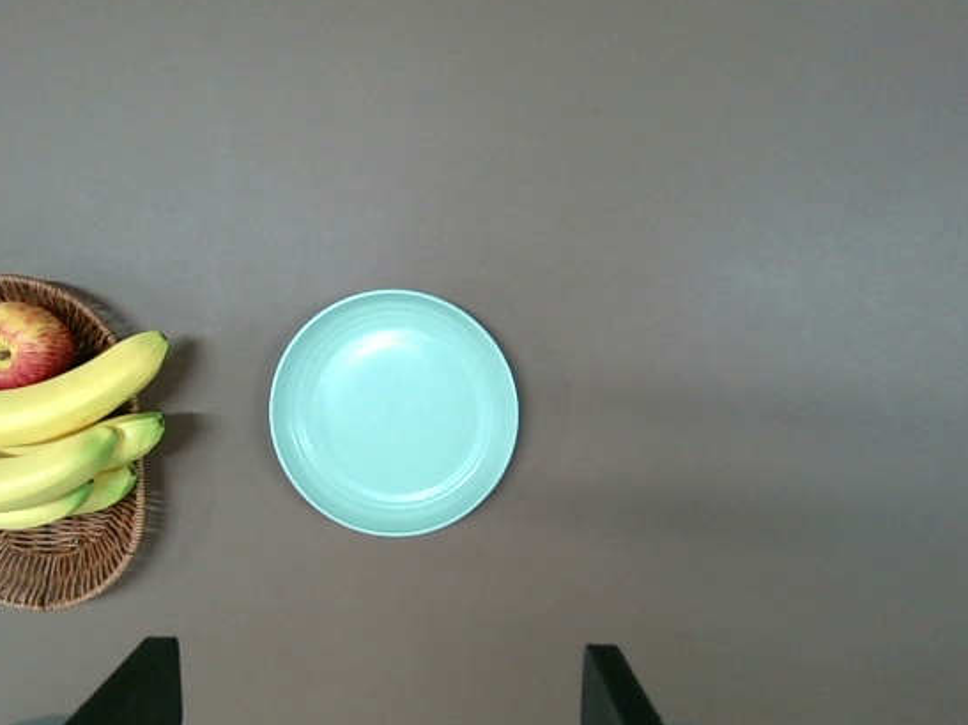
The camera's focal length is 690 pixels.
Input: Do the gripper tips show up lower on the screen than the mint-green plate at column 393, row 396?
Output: yes
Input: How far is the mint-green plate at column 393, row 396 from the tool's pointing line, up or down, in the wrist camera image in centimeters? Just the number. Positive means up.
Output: +4.8
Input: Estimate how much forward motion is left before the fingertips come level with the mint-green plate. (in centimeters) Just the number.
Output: 40.7
